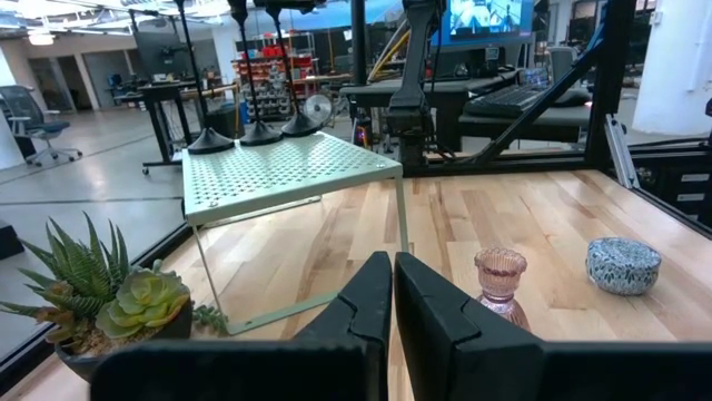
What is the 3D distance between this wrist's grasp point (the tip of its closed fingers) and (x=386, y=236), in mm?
434

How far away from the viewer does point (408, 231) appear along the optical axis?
1.853ft

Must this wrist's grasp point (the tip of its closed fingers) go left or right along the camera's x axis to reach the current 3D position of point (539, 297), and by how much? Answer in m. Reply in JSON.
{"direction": "right", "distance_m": 0.190}

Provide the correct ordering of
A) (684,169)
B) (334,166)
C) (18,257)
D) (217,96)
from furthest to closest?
(217,96)
(18,257)
(684,169)
(334,166)

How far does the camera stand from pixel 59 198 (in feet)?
9.291

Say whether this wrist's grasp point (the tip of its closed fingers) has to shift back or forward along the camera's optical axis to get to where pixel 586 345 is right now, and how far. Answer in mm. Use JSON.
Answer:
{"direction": "back", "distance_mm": 74}

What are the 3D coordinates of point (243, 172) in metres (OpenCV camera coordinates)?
(-0.144, -0.039, 0.447)

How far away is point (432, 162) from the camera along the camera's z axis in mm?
809

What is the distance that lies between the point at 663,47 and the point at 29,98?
567.8 centimetres

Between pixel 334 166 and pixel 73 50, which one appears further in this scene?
pixel 73 50

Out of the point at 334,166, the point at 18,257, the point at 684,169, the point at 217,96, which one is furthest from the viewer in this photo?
the point at 217,96

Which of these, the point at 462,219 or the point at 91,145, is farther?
the point at 91,145

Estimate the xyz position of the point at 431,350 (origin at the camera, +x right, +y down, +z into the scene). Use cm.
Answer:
(1.4, 2.9, 7.1)

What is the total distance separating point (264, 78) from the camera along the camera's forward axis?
3759 millimetres

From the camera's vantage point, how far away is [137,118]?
14.955 ft

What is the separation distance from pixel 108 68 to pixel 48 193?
191.8 centimetres

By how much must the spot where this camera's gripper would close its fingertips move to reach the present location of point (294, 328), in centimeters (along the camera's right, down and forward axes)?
(-8.0, 11.4, 27.6)

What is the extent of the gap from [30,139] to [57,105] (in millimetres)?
743

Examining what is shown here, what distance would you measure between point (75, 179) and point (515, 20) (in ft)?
12.264

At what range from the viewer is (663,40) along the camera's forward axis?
2706 millimetres

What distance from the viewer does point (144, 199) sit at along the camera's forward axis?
265.2 centimetres

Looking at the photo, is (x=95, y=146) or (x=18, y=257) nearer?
(x=18, y=257)

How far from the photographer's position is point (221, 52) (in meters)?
3.777

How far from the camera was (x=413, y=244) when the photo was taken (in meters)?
0.526

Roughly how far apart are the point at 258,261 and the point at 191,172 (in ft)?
0.498

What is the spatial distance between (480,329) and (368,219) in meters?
0.532

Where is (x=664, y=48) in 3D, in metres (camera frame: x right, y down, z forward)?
(2.330, -1.184, 2.718)
